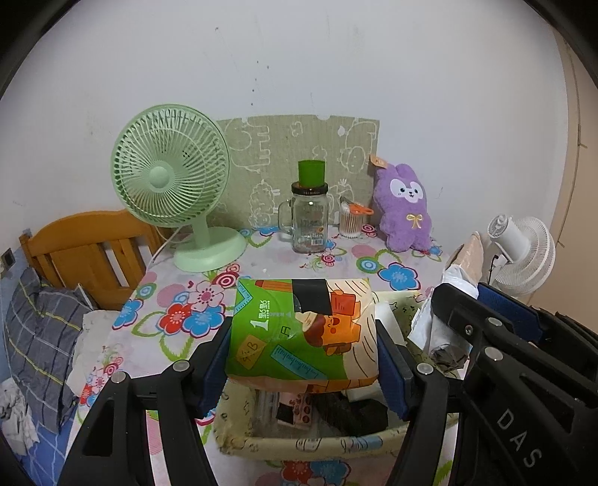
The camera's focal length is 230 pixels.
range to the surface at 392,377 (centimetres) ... 7.5
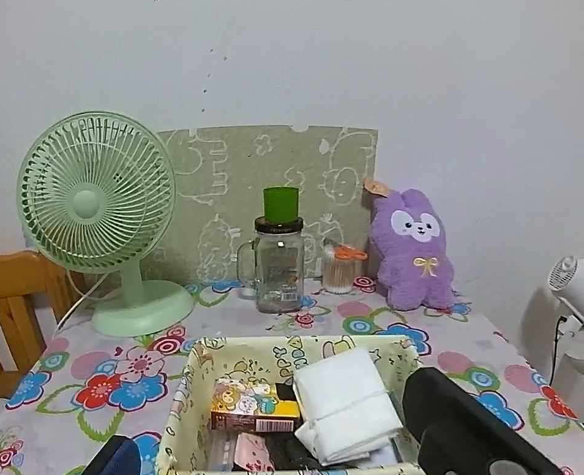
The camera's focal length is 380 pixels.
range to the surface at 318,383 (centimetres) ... 28.7
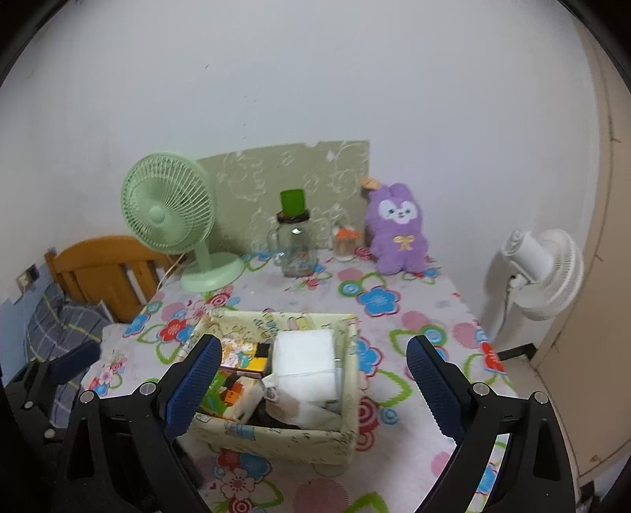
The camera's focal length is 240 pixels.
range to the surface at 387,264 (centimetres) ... 50.8
